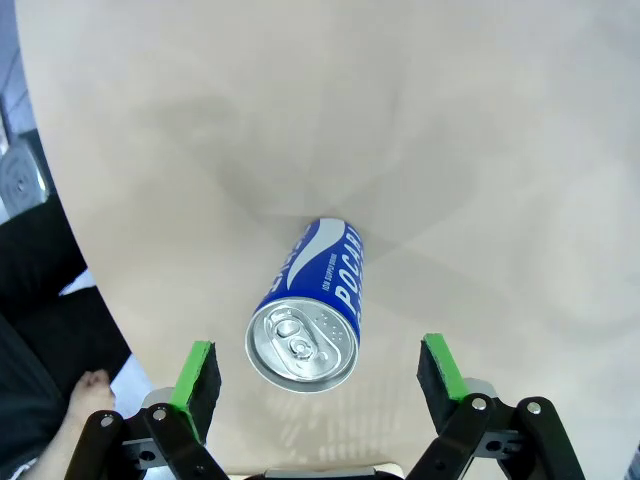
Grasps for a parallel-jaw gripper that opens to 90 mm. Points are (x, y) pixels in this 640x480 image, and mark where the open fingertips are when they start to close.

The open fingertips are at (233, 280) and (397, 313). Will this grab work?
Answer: Yes

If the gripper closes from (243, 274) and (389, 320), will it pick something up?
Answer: Yes

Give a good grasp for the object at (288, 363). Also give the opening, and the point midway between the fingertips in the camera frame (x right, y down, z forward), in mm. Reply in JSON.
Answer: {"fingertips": [[242, 296], [379, 335]], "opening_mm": 74, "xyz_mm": [-4, 36, 185]}

